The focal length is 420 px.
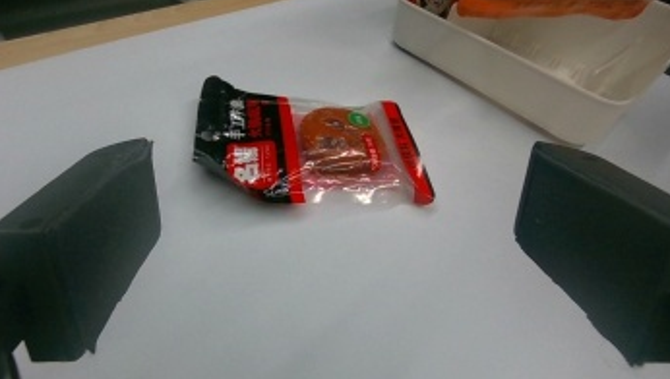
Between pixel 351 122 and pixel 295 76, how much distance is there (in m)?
0.10

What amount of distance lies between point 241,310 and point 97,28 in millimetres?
332

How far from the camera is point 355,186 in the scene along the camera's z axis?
277 millimetres

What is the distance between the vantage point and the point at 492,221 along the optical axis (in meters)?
0.29

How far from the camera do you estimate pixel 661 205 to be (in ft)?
0.23

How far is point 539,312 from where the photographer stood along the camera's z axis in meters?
0.25

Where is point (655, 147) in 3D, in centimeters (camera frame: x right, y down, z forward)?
(28.8, -3.8, 39.2)

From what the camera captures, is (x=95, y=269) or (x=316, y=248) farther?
(x=316, y=248)

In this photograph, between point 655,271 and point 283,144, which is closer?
point 655,271

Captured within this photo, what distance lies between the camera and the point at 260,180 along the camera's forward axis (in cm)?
25.9

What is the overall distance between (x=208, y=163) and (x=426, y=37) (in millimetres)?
252

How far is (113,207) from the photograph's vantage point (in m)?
0.07

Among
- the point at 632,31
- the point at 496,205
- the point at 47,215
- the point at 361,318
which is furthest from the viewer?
the point at 632,31

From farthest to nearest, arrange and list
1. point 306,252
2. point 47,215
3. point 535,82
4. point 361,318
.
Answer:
point 535,82, point 306,252, point 361,318, point 47,215

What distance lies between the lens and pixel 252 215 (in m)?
0.25

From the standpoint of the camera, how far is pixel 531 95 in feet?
1.17

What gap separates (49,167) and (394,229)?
0.22 m

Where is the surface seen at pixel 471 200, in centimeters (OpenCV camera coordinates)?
(9.5, 0.7, 30.0)

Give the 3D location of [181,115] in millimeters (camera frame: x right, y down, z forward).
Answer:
(-114, -55, 304)

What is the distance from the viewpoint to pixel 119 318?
0.643 ft

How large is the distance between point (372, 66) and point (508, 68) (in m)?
0.12

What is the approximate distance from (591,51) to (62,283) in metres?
0.49

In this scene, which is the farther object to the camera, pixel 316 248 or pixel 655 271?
pixel 316 248
